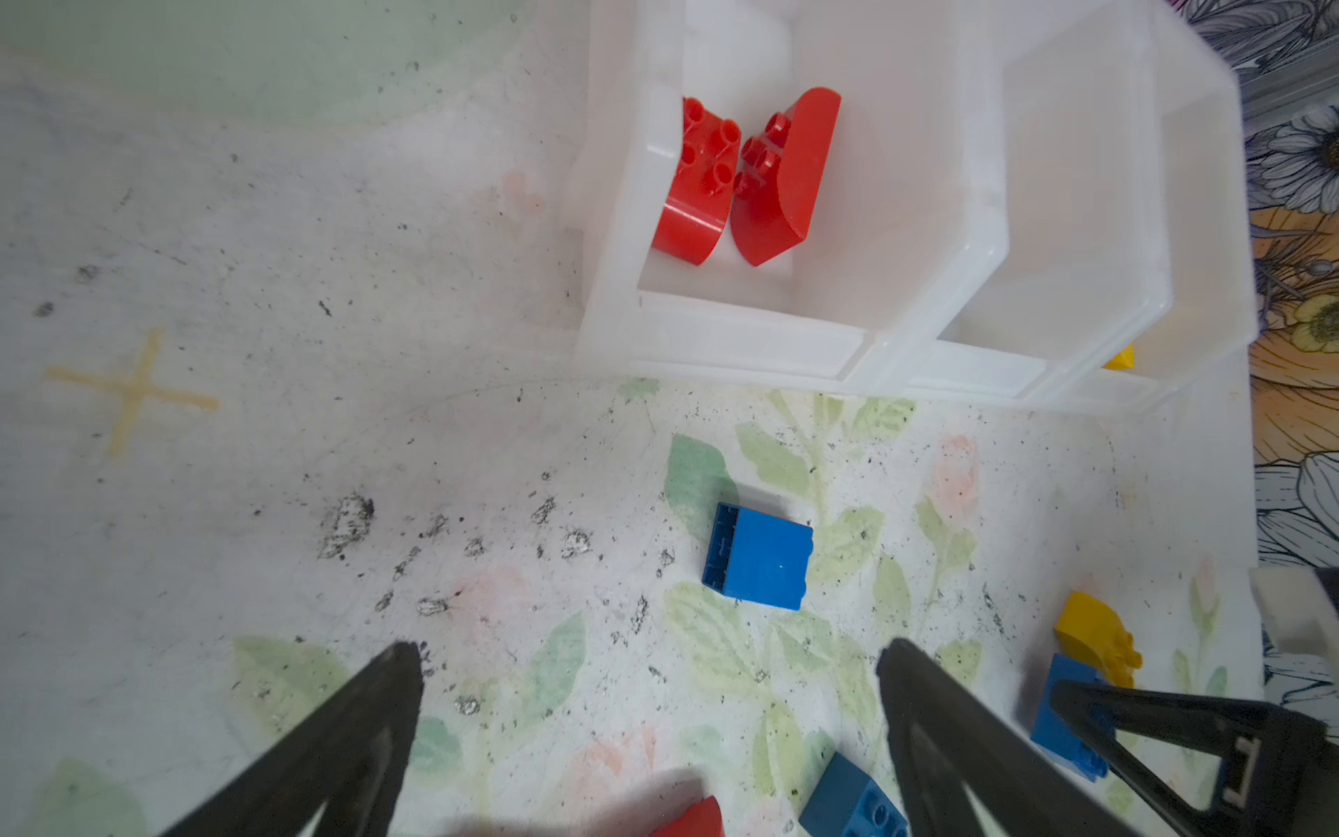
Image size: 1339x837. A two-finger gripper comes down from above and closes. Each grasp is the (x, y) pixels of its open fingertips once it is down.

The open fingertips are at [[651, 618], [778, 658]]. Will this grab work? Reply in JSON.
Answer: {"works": false, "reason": "misses"}

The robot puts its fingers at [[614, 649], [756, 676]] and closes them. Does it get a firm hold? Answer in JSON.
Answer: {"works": false, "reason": "misses"}

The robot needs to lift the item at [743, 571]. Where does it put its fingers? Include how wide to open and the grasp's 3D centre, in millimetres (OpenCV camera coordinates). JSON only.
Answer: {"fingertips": [[675, 598], [813, 511]], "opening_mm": 73, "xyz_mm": [38, 54, 189]}

